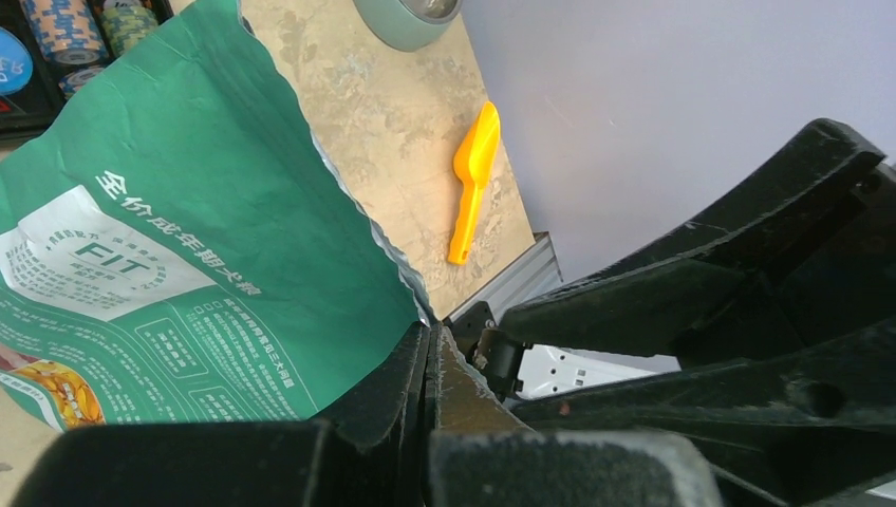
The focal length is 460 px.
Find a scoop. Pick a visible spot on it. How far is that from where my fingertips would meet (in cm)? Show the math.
Where the fingertips would meet: at (430, 332), depth ≈ 14.8 cm
Scoop: at (474, 157), depth ≈ 62.8 cm
Ahead = object depth - fingertip depth = 62.8 - 14.8 = 48.0 cm
Right of the fingertips ≈ 3.5 cm
Down from the fingertips ≈ -16.2 cm
Straight-line distance = √(ahead² + right² + down²) = √(48.0² + 3.5² + (-16.2)²) = 50.8 cm
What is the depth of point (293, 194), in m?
0.132
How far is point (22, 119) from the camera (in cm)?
31.9
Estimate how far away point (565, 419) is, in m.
0.130
